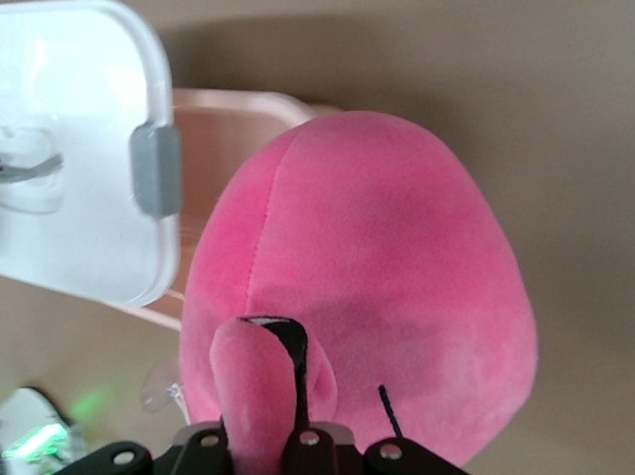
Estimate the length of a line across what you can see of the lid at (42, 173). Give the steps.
Actual span ≈ 23.2 cm
Opposite edges: (27, 2), (53, 288)
Span in pixels = √((53 − 27)² + (288 − 2)²) = 287 px
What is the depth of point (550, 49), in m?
0.391
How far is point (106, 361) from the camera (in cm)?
82.6
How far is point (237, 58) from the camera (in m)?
0.525
